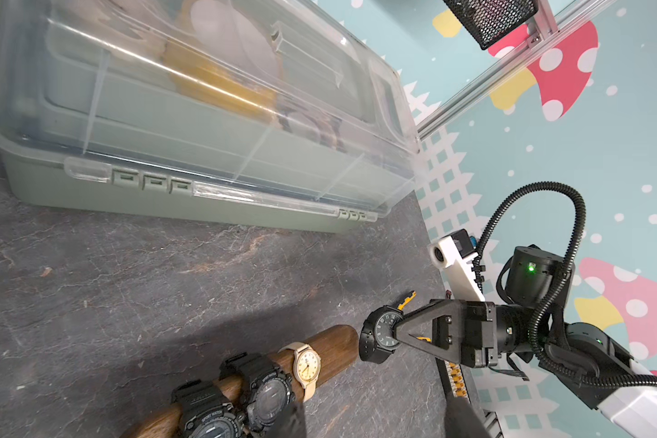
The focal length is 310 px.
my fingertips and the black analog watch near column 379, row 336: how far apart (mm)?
From the fingertips, the distance to the black analog watch near column 379, row 336 comes to 253 mm.
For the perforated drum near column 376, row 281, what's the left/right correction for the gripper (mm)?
I can't spot any perforated drum.
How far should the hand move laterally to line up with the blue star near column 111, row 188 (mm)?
I don't see a blue star.
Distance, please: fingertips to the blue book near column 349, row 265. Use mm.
I don't see any blue book in this image.
